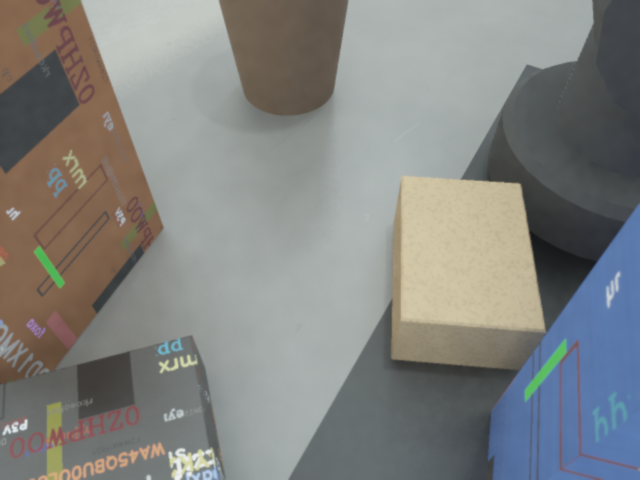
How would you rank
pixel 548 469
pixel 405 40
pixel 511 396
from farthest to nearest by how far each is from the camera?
1. pixel 405 40
2. pixel 511 396
3. pixel 548 469

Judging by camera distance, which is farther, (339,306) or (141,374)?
(339,306)

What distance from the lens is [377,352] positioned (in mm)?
215

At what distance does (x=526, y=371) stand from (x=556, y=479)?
0.04 metres

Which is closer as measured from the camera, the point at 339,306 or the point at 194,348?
the point at 194,348

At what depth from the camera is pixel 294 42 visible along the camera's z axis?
0.26m

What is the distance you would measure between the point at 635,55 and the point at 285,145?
0.16 meters

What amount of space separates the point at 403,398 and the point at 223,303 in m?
0.08

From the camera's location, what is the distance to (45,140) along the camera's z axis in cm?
16.8

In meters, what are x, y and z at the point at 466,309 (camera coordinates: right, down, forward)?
(0.050, 0.024, 0.189)

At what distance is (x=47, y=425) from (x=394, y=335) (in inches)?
4.69

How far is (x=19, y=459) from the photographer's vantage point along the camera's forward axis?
0.16 metres

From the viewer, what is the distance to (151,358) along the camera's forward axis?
0.18 meters

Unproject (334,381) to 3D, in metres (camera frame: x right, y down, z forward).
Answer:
(0.005, 0.053, 0.208)

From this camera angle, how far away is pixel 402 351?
0.21m

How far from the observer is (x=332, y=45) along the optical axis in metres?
0.27

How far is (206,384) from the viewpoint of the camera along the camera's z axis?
0.650 ft

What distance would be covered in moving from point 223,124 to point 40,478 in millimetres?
188

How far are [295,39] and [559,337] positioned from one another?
0.18 m

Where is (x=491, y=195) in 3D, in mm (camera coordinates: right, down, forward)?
(68, -18, 220)

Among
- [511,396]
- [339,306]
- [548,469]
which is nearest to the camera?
[548,469]

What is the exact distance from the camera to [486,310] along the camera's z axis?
0.19 m

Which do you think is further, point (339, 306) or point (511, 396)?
point (339, 306)
